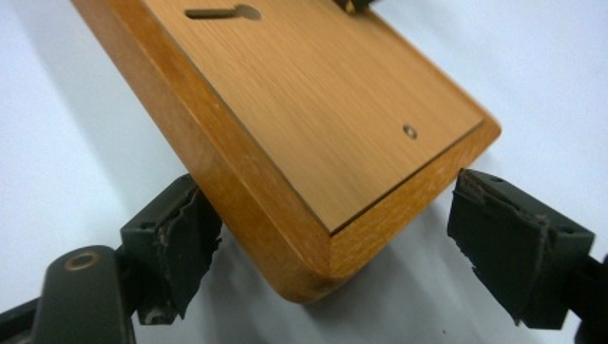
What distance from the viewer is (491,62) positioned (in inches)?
7.39

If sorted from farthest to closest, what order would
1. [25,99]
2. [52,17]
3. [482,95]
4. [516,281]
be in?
[482,95] > [52,17] > [25,99] > [516,281]

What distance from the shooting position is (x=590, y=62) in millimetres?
210

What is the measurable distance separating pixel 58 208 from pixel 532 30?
28.8 cm

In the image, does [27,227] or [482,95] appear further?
[482,95]

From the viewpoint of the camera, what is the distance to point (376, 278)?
0.358 ft

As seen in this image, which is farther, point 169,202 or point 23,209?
point 23,209

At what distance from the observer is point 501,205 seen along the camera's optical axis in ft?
0.226

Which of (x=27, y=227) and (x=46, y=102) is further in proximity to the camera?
(x=46, y=102)

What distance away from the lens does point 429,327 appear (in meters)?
0.105

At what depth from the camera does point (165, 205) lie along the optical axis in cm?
7.2

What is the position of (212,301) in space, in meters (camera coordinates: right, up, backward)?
(-0.028, -0.040, -0.096)

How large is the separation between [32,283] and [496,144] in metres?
0.191

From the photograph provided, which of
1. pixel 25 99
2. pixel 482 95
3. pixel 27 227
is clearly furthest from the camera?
pixel 482 95

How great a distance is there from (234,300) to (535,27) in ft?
0.864

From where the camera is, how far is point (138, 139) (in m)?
0.117

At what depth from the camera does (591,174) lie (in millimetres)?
157

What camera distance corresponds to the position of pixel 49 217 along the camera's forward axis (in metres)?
0.098

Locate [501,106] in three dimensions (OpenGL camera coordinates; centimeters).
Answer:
(10.8, 3.5, -16.8)

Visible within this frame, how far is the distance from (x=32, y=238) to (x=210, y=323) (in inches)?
2.36

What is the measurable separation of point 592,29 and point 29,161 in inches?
13.87

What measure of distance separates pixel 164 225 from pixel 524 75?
0.215 meters

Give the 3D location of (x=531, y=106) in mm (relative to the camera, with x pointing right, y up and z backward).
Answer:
(128, 36, -174)
